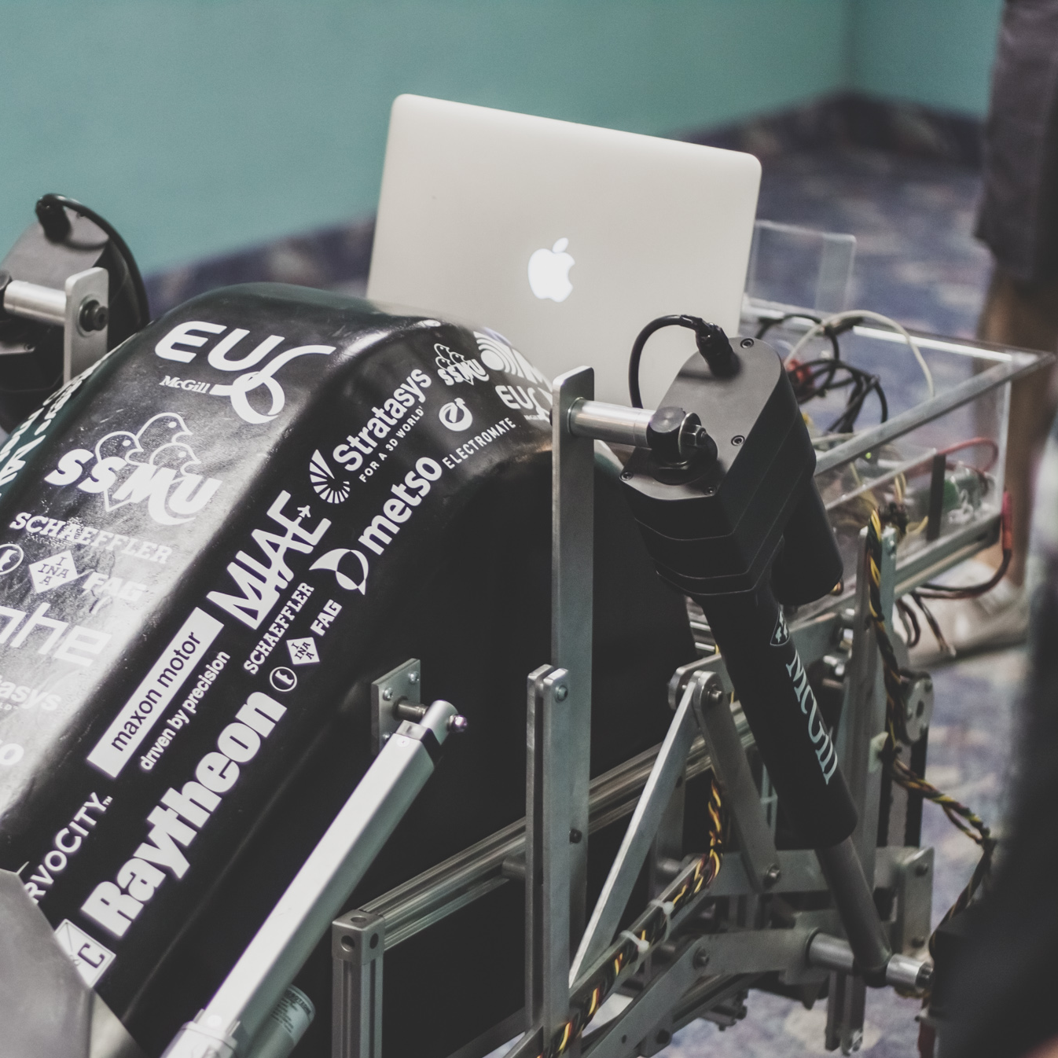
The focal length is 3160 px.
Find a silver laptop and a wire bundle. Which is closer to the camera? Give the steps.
Silver laptop: at (562, 234), depth ≈ 281.8 cm
Wire bundle: at (574, 1026), depth ≈ 251.8 cm
Compare the depths: 251.8 < 281.8
Answer: wire bundle
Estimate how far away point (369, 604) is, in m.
2.413
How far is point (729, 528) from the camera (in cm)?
238.6
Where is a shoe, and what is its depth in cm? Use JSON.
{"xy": [974, 618], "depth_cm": 401.8}
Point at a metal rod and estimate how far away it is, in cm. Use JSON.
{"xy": [273, 957], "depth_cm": 225.2}
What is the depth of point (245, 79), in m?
5.418
